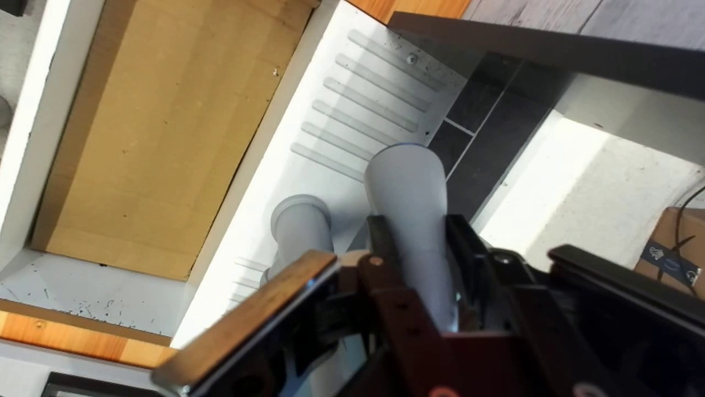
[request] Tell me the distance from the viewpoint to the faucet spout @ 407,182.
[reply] 0.171 m
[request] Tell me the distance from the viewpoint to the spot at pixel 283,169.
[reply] 0.312 m
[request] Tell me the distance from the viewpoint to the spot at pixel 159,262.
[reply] 0.426 m
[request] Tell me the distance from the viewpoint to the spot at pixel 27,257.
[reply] 0.370 m
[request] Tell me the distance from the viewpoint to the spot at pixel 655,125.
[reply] 0.142 m
